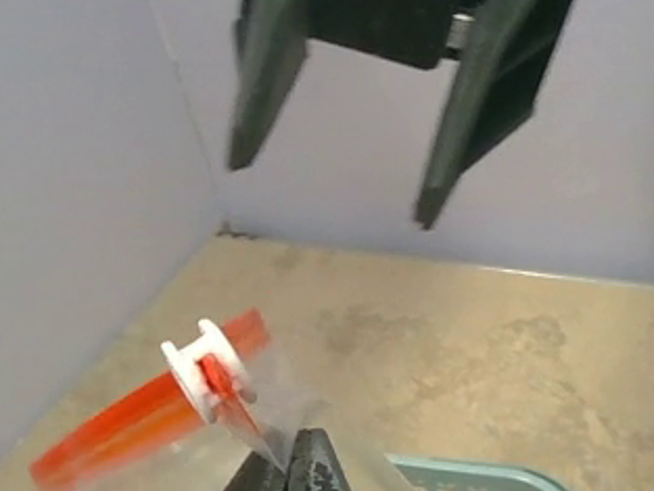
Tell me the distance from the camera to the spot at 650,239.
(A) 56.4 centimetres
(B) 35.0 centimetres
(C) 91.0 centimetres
(C)
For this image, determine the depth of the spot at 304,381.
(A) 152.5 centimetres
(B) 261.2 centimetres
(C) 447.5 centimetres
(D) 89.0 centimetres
(D)
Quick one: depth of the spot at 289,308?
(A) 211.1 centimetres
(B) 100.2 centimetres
(B)
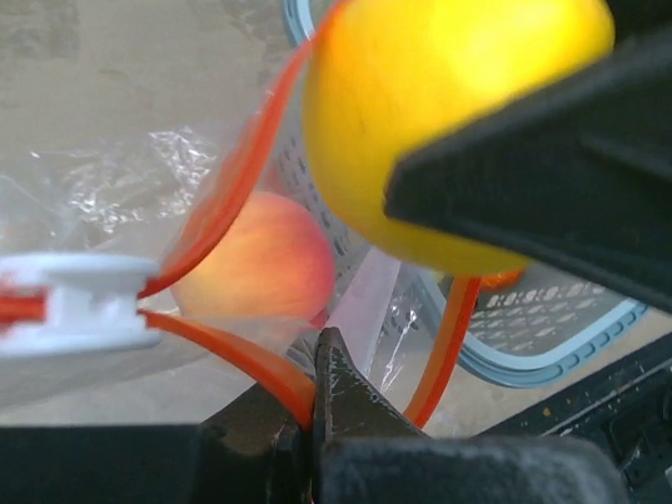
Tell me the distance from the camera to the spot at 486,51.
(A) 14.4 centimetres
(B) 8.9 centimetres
(B)
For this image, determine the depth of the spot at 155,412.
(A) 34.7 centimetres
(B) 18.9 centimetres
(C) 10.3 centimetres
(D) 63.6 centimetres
(A)
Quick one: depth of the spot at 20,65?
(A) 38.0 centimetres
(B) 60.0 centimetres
(A)
